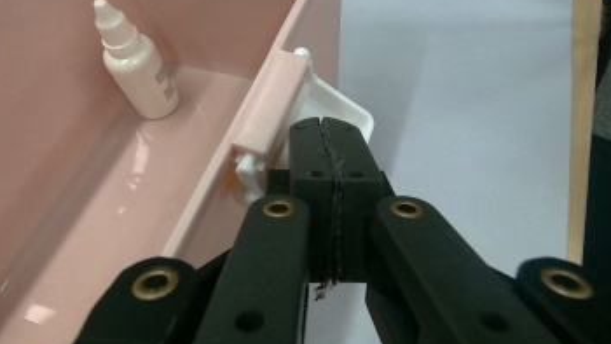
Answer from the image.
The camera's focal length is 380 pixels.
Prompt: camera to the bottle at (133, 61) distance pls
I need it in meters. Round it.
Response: 0.21m.

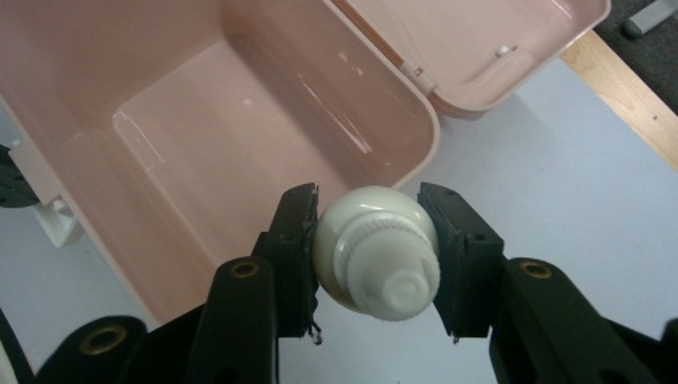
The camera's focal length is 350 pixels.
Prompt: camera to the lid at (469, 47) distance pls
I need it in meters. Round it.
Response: 0.22m.

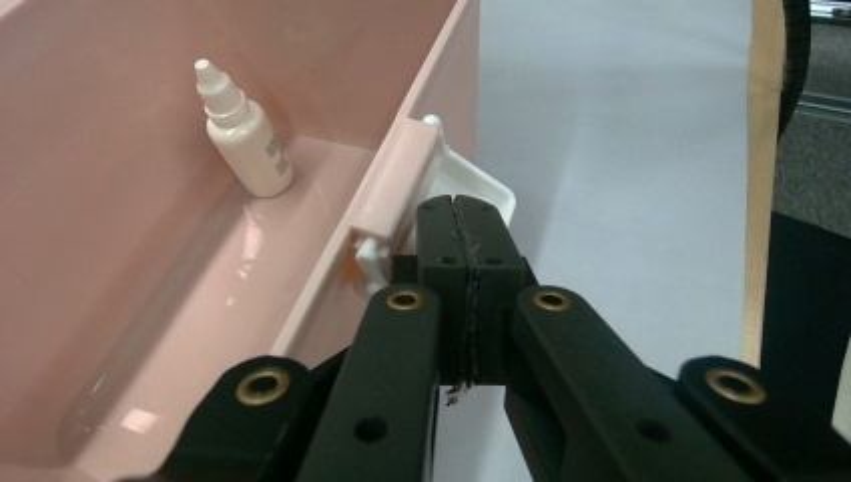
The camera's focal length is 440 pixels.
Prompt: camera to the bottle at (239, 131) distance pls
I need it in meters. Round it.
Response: 0.21m.

